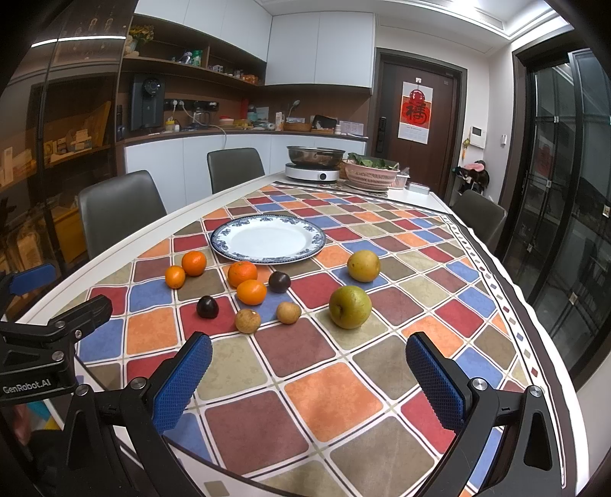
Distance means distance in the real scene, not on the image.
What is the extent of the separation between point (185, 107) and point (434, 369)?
6.505 feet

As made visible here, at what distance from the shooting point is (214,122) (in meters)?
1.604

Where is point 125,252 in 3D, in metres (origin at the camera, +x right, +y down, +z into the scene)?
(-0.374, -0.022, 0.374)

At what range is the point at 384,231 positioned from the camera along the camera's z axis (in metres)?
0.545

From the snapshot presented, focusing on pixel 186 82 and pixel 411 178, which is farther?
pixel 411 178

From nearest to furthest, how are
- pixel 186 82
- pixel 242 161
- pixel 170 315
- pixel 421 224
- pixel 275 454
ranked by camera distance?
pixel 275 454
pixel 170 315
pixel 421 224
pixel 242 161
pixel 186 82

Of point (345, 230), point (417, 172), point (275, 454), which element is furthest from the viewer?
point (417, 172)

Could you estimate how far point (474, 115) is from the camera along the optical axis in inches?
62.23

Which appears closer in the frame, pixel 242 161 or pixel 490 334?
pixel 490 334

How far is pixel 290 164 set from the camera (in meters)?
1.025

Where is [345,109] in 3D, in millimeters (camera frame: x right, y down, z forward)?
(364, -1527, 1955)

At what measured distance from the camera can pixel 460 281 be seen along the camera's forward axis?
1.222ft

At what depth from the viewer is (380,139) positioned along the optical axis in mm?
2181

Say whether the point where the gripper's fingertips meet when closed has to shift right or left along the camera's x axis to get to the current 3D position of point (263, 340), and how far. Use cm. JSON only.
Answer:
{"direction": "left", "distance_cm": 5.0}

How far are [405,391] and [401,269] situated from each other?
0.242 m

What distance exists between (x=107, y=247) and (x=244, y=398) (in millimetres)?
840

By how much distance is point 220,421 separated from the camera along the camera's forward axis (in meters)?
0.154

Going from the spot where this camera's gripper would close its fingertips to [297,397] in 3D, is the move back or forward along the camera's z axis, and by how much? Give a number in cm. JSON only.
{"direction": "forward", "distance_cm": 5.6}

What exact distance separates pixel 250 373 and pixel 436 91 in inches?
111.35

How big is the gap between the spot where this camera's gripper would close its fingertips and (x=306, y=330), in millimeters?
136

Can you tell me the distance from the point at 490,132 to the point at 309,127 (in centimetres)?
185.6

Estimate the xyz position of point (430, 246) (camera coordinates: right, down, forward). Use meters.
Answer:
(0.282, -0.040, 0.495)

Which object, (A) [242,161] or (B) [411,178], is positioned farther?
(B) [411,178]

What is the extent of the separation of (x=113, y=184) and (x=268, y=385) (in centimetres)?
95.4

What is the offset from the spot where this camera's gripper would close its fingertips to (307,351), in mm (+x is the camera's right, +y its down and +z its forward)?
(-2, 55, 103)

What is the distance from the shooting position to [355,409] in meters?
0.176

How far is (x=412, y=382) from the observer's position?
19.9cm
